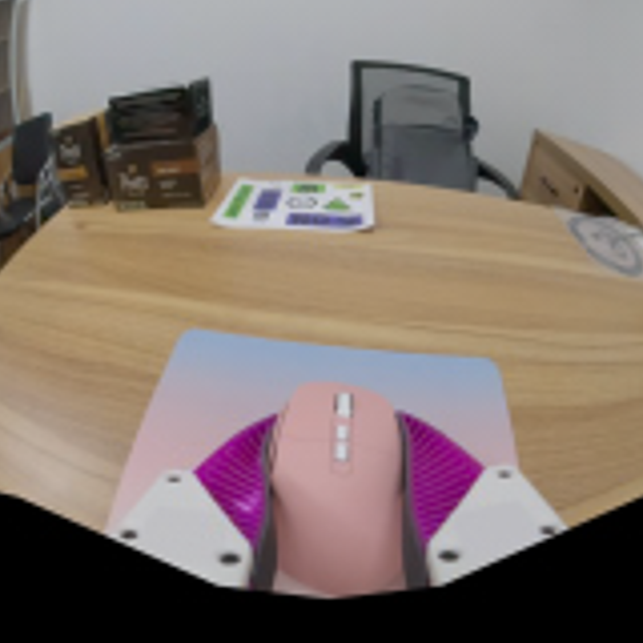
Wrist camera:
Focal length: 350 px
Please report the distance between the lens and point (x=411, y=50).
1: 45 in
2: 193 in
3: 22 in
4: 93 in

1

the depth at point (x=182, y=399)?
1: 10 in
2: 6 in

1

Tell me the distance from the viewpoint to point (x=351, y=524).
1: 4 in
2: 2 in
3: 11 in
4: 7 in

1

